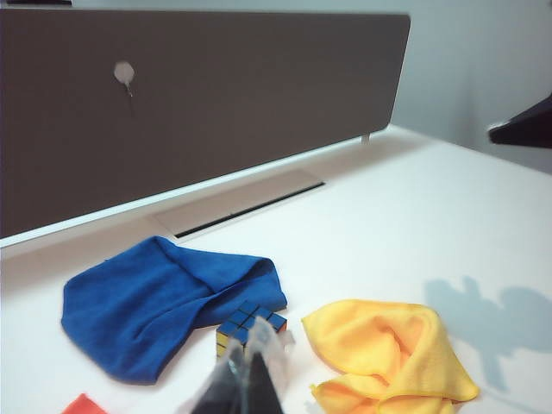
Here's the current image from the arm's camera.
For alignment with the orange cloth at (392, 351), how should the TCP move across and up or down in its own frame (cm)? 13.2 right, then 28.4 down
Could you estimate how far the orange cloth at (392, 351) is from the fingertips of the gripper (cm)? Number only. 40.2
